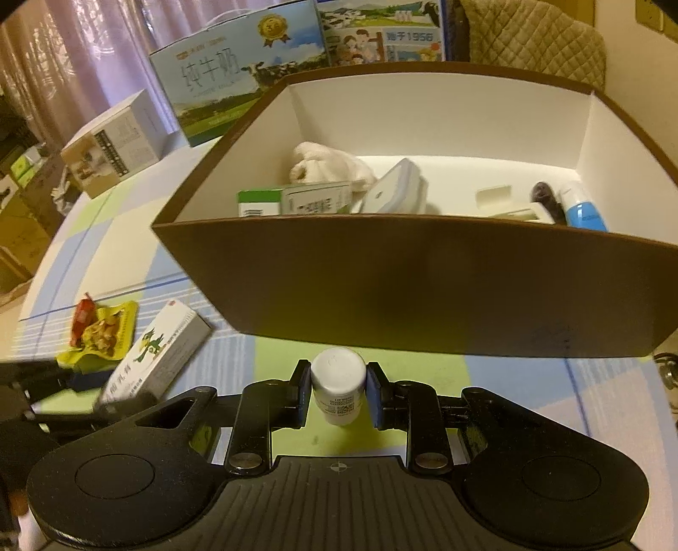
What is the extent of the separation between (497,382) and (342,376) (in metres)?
0.121

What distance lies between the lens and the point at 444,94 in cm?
26.6

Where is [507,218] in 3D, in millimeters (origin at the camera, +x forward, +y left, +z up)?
(228, -138, 62)

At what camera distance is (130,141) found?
437mm

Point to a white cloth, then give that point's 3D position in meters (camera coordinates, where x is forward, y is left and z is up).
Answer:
[326,165], at (0.272, 0.010, 0.117)

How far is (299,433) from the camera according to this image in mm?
191

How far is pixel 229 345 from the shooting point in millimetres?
241

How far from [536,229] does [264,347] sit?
0.198 metres

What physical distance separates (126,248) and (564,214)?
1.637 feet

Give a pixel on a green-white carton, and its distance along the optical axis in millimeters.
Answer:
(293, 201), 166 millimeters

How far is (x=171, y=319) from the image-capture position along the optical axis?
0.762 ft

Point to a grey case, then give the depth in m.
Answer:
[394, 188], 0.226 m

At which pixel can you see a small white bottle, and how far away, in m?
(339, 388), 0.124 m

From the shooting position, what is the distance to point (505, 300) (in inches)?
5.57

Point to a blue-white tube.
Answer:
(583, 210)

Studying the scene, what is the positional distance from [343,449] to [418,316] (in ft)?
0.310

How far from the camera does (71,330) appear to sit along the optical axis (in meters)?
0.257

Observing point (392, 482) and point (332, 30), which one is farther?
point (332, 30)

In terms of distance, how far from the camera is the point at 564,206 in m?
0.212

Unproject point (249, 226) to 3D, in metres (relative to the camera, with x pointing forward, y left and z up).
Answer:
(0.135, 0.039, 0.030)

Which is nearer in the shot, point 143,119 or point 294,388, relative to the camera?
point 294,388
